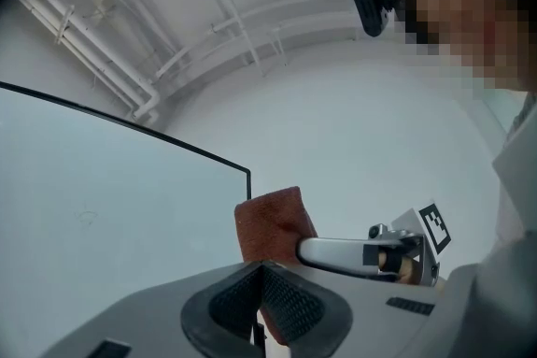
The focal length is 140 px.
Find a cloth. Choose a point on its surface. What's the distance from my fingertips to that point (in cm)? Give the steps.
Where the fingertips would meet: at (267, 256), depth ≈ 11.0 cm
Cloth: at (272, 225), depth ≈ 13.0 cm
Ahead = object depth - fingertip depth = 13.0 - 11.0 = 2.0 cm
Right of the fingertips ≈ 0.5 cm
Down from the fingertips ≈ -2.1 cm
Total distance = √(ahead² + right² + down²) = √(2.0² + 0.5² + (-2.1)²) = 2.9 cm
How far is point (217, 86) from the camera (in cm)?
154.3
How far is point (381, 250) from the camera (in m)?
0.097
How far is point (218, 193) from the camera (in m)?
0.429
